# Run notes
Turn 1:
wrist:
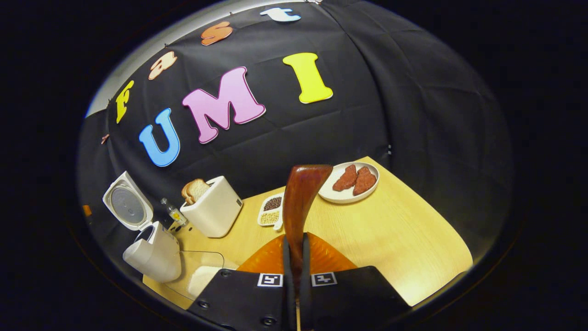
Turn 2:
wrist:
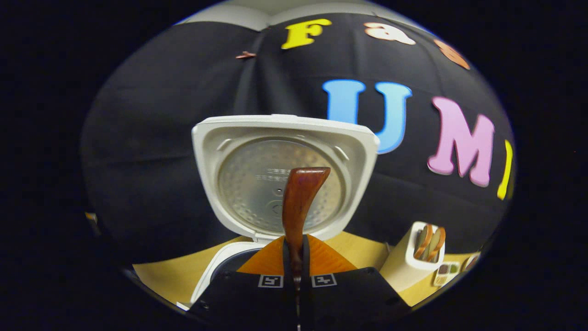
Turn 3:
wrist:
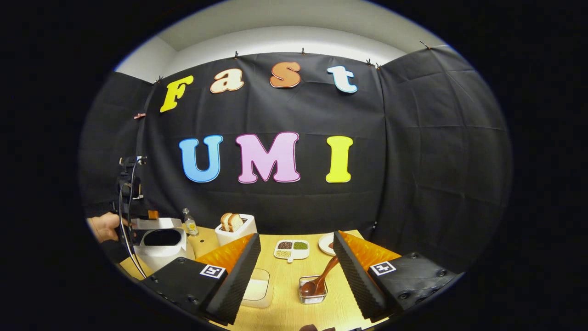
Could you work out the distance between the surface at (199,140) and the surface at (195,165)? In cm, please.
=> 17.9 cm.
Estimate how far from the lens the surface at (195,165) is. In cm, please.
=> 77.9 cm.
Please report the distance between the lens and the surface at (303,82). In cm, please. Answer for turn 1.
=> 55.1 cm.
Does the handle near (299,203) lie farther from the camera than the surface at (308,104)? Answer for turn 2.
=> No.
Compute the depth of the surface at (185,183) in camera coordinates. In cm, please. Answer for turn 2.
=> 67.3 cm.
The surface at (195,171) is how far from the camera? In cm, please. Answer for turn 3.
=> 78.3 cm.
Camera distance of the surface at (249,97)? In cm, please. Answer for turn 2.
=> 57.5 cm.
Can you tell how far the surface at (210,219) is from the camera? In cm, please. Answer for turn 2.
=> 82.9 cm.
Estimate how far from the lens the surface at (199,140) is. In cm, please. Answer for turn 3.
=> 77.0 cm.
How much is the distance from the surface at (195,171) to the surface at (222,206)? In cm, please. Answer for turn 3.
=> 31.4 cm.
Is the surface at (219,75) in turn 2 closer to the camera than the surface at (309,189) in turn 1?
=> No.
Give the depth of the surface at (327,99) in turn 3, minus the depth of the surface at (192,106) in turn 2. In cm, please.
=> 23.0 cm.
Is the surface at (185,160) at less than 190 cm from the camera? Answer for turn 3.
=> Yes.
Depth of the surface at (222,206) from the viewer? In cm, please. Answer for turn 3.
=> 84.2 cm.
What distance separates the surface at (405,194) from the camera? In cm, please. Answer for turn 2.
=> 42.7 cm.
